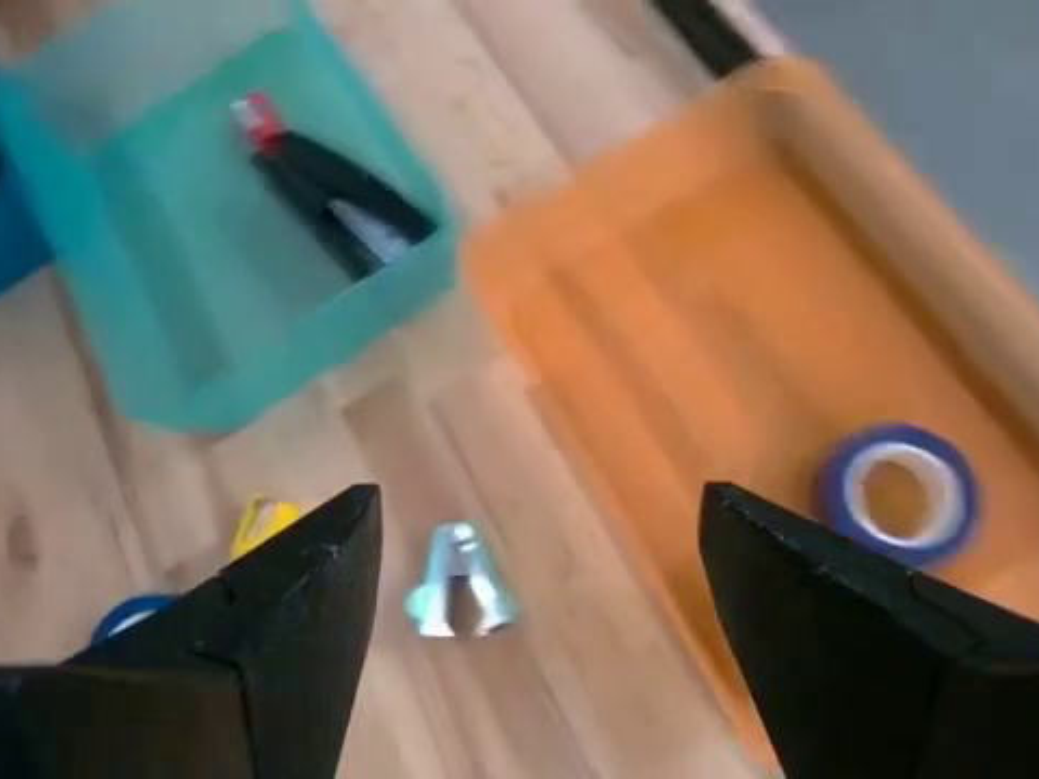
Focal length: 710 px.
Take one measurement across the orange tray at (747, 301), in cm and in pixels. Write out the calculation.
Actual span ≈ 19.9 cm
Opposite edges: (618, 529), (1014, 282)
Span in the image = √((1014 - 618)² + (529 - 282)²) = 467 px
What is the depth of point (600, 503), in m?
0.346
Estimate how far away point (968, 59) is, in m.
0.394
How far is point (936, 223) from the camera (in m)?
0.302
